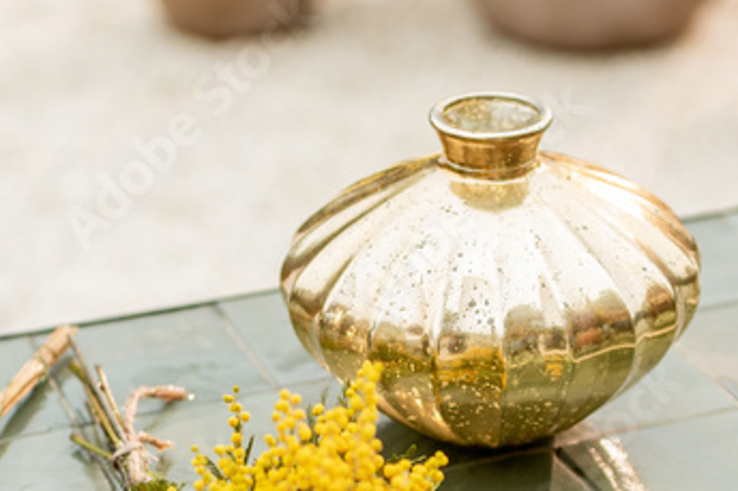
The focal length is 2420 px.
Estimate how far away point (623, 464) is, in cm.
102.0
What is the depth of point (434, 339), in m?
0.97
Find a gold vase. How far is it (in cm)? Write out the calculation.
Location: (494, 281)
Edges: (279, 277), (696, 281)
Size in the image = sqrt((696 - 279)^2 + (281 - 277)^2) = 417 px
Actual size: about 16.9 cm
Depth = focal length * actual size / size in the image = 2420 * 16.9 / 417 = 98.1 cm
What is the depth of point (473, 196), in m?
0.99
